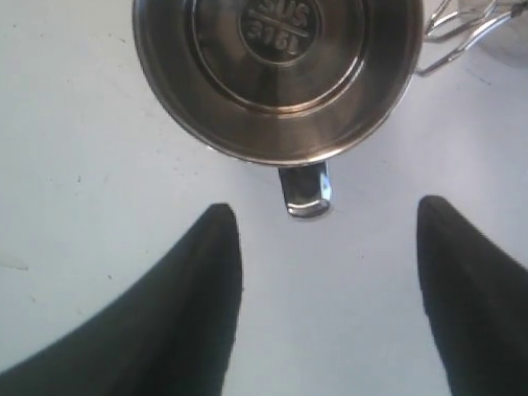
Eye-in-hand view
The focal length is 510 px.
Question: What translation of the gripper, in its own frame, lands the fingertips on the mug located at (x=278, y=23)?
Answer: 2cm to the left / 4cm up / 12cm forward

